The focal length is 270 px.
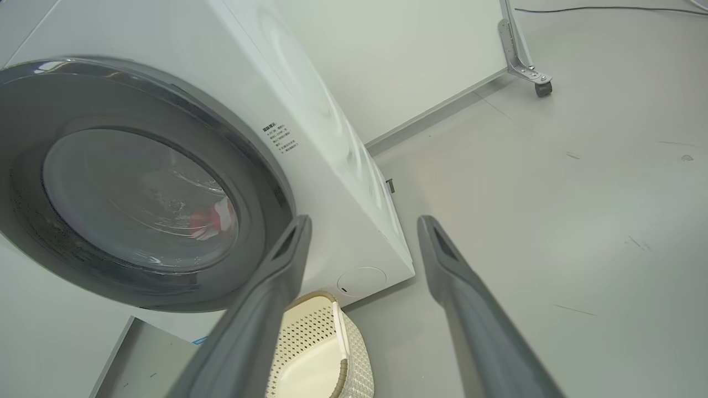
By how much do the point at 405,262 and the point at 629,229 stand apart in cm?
41.1

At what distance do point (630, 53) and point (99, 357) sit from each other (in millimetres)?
2033

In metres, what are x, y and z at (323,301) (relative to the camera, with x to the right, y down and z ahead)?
(-0.058, 0.213, 0.551)

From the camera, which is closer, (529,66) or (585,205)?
(585,205)

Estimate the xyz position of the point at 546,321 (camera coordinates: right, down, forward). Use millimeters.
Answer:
(326, 209, 443)

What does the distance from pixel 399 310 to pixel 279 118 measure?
1.516ft

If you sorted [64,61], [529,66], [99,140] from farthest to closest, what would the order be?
1. [529,66]
2. [99,140]
3. [64,61]

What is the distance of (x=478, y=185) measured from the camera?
28.50 inches

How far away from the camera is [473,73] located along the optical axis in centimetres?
93.1

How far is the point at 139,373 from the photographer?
0.917 metres

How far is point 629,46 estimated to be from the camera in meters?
0.786

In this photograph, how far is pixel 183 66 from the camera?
1.021ft

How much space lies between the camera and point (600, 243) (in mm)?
481

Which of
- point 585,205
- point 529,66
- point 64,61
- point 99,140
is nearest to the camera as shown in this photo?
point 64,61

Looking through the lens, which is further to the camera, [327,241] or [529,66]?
[529,66]

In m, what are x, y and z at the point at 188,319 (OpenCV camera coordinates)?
(-0.362, 0.274, 0.596)

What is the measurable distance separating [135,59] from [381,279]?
53.5cm

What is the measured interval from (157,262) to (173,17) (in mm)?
422

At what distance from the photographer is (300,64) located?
0.502 metres

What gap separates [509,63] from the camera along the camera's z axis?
0.916m

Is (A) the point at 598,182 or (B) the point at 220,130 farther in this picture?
(A) the point at 598,182

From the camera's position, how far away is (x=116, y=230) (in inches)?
19.15

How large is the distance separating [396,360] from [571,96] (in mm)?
864
